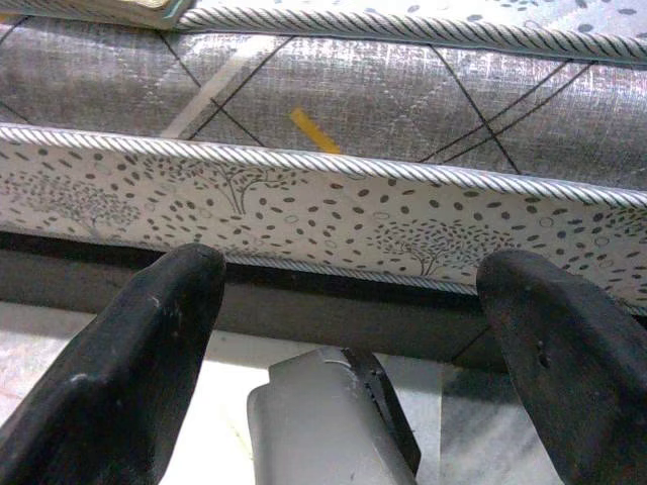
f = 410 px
- Which is nearer in depth, the spot at pixel 517,55 or the spot at pixel 335,265?
- the spot at pixel 517,55
- depth check: the spot at pixel 568,415 vs the spot at pixel 603,177, which is farther
- the spot at pixel 603,177
- So how far away from us is the spot at pixel 305,462 in this picture? Roughly is fine.
- 16 cm
- Which is at less depth: the spot at pixel 326,257 or the spot at pixel 121,43?
- the spot at pixel 121,43
